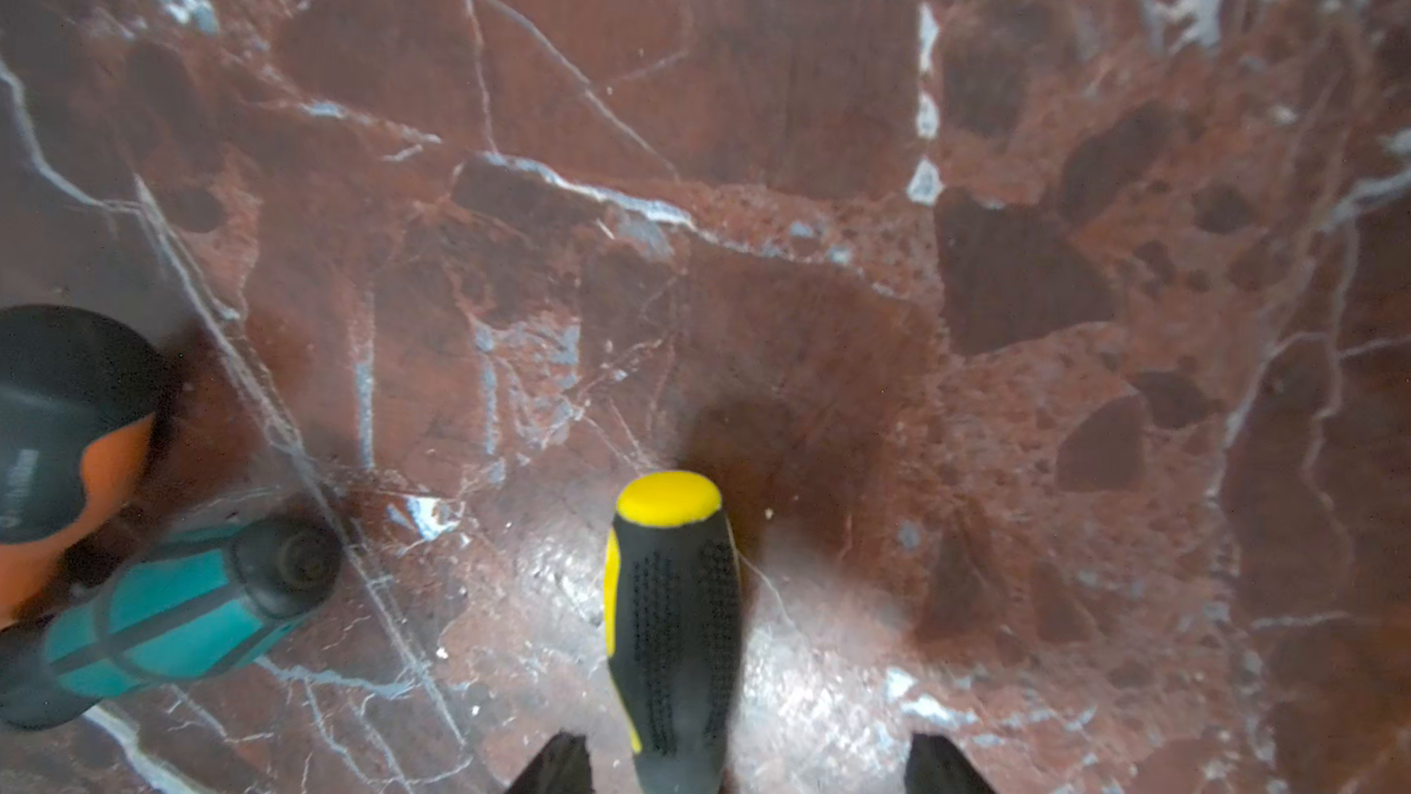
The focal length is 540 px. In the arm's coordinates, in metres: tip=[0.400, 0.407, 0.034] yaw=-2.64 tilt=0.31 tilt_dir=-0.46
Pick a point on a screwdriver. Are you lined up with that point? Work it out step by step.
Screwdriver: at (672, 630)
Going straight down, the gripper lands at: (769, 677)
Gap right in the picture ≈ -0.013 m
Gap up in the picture ≈ 0.023 m
Picture right, in the arm's axes = (cos(yaw), sin(yaw)) = (cos(-2.64), sin(-2.64)) = (-0.877, -0.481)
Picture up, in the arm's axes = (-sin(yaw), cos(yaw)) = (0.481, -0.877)
Move = gap right × picture right + gap up × picture up = -0.013 × (-0.877, -0.481) + 0.023 × (0.481, -0.877) = (0.022, -0.014) m
Goal = tip + move = (0.400, 0.407) + (0.022, -0.014) = (0.422, 0.393) m
Length of the move = √(0.022² + (-0.014)²) = 0.026 m
Lined up (within 0.02 m)? 0.026 ≥ 0.02, so no
